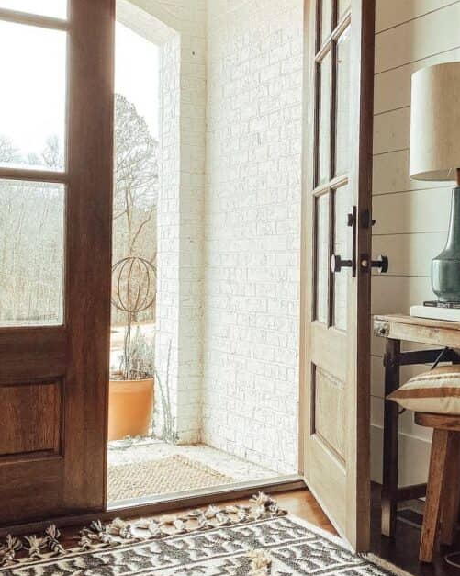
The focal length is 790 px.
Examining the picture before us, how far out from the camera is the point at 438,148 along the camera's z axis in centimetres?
229

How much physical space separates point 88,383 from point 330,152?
3.86 feet

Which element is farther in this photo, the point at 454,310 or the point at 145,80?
the point at 145,80

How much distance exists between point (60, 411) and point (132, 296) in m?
2.99

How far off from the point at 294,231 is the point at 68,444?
171 cm

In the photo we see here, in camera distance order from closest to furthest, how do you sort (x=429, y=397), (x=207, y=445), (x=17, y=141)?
(x=429, y=397)
(x=17, y=141)
(x=207, y=445)

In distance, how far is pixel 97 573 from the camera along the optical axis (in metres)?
2.29

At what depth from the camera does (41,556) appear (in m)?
2.43

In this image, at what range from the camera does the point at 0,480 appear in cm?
265

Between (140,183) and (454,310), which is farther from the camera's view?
(140,183)

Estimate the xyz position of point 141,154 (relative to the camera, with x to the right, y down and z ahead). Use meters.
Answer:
(-0.65, -0.99, 5.86)

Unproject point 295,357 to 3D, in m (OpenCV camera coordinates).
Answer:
(0.33, 0.35, 3.97)

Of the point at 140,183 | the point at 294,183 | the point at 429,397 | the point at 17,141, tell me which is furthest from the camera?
the point at 140,183

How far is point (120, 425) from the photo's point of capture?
503 centimetres

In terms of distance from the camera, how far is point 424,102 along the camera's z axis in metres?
2.33

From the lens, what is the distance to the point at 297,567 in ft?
7.48

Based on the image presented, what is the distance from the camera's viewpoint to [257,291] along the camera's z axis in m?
4.34

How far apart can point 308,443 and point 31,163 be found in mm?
1442

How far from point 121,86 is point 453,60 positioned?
3.59 m

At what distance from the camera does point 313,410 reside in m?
3.00

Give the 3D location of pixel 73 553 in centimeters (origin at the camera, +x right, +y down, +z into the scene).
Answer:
(-46, 79, 246)

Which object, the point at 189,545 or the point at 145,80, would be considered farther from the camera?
the point at 145,80

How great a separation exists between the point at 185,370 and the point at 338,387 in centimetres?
245
